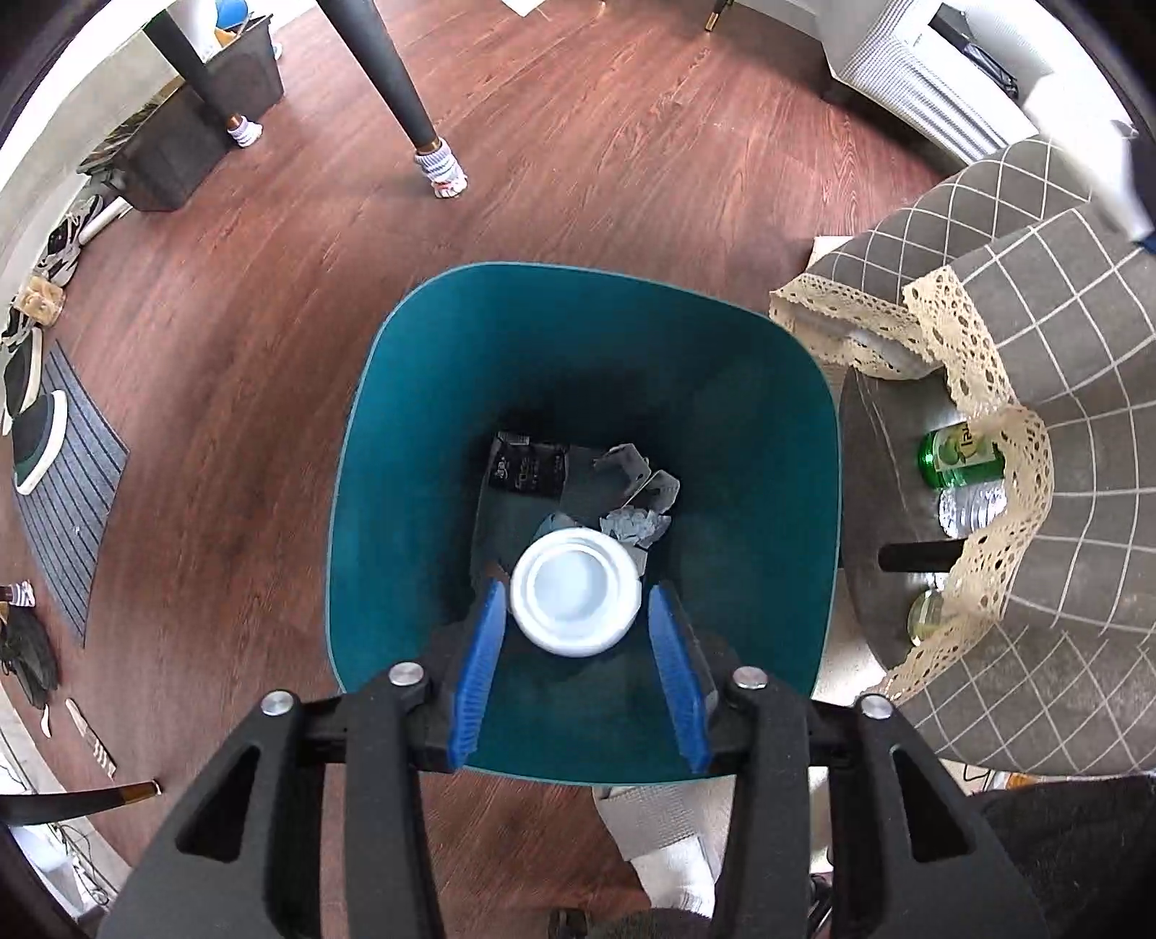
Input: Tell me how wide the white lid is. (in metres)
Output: 0.038 m
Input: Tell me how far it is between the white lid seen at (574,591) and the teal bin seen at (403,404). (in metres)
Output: 0.141 m
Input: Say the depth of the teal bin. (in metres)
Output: 0.213 m
